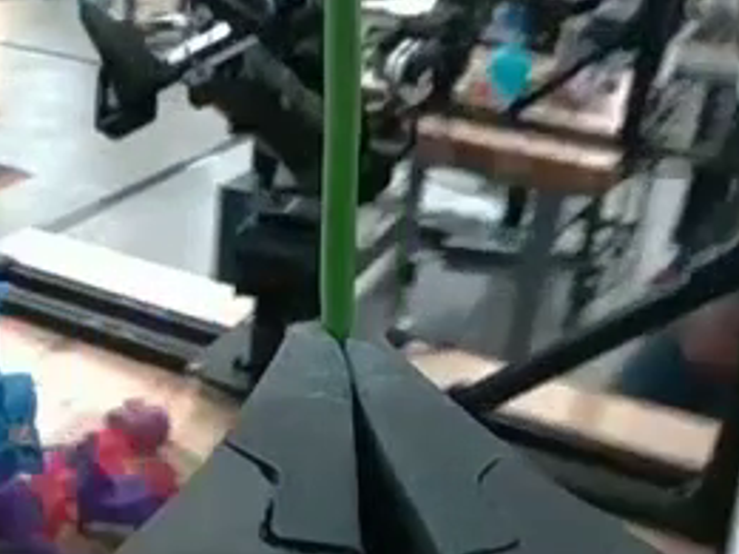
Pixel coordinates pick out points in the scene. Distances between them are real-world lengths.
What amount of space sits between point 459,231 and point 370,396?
275.6 cm

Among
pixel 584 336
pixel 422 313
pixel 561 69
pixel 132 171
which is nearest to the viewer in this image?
pixel 584 336

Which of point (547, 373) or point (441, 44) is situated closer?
point (547, 373)

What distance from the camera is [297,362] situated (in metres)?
0.10

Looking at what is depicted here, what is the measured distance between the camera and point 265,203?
751 mm

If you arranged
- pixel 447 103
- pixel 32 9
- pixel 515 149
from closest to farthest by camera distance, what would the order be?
pixel 515 149 → pixel 447 103 → pixel 32 9

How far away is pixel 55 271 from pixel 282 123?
1.312 ft

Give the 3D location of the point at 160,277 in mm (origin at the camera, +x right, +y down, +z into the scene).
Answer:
(-223, 0, 965)

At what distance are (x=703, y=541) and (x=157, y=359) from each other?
0.46m

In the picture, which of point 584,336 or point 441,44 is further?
point 441,44

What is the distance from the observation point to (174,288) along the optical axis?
0.95 meters

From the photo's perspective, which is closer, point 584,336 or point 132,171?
point 584,336

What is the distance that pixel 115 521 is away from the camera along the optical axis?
2.011 feet

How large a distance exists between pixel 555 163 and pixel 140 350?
39.35 inches

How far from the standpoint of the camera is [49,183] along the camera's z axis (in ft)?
11.31

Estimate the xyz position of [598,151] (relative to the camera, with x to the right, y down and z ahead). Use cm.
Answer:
(40.4, -22.6, 169.1)

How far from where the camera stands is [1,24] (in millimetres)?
5094

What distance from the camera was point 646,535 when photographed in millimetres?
697

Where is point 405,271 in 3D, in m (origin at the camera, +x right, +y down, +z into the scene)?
(0.099, -0.020, 2.806)

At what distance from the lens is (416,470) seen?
76mm

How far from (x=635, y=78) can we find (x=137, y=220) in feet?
6.79

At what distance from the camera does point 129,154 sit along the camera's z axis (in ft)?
12.67

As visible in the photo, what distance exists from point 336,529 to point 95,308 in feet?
2.85
